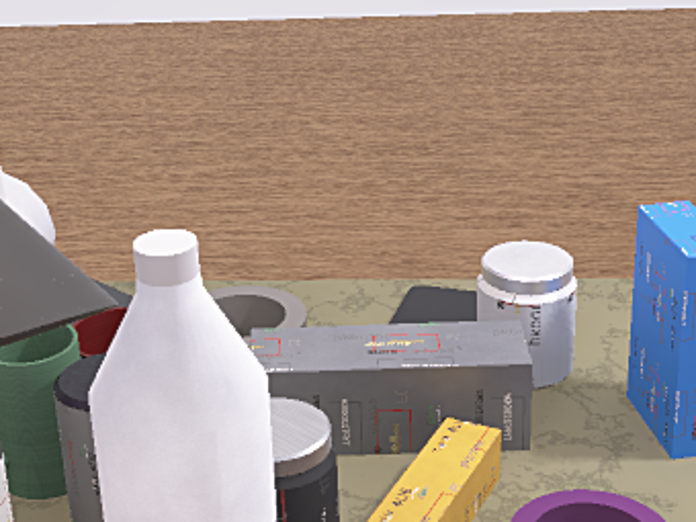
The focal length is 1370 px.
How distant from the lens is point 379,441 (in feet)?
3.356

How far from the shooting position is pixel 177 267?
62.7 centimetres

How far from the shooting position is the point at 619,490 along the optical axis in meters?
0.982

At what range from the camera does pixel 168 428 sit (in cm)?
63.0

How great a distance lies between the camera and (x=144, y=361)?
24.95 inches

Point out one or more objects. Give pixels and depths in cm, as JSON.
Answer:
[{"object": "jar", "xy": [533, 301], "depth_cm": 106.6}]

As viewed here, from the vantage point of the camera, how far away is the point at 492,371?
3.278 feet
